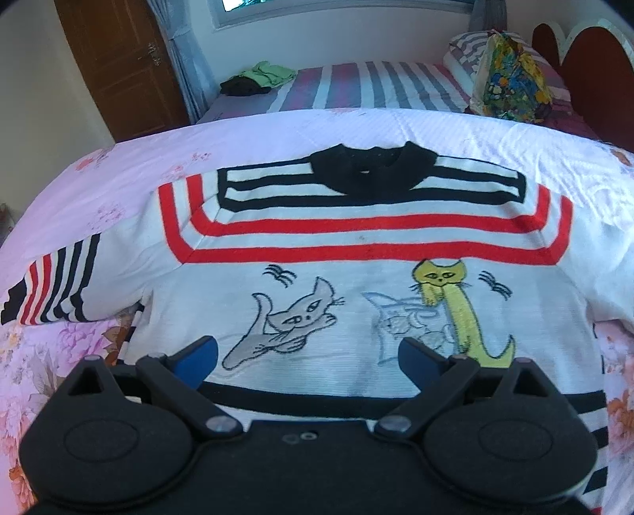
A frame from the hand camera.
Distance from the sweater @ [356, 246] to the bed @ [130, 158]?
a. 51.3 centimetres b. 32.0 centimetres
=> a
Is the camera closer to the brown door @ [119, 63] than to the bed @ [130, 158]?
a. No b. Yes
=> a
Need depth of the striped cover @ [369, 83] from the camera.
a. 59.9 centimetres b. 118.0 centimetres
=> b
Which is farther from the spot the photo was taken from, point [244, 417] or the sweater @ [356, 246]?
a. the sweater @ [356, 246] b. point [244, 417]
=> a
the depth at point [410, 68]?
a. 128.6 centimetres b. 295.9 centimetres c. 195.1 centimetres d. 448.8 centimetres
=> a
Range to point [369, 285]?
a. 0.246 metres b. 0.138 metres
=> a
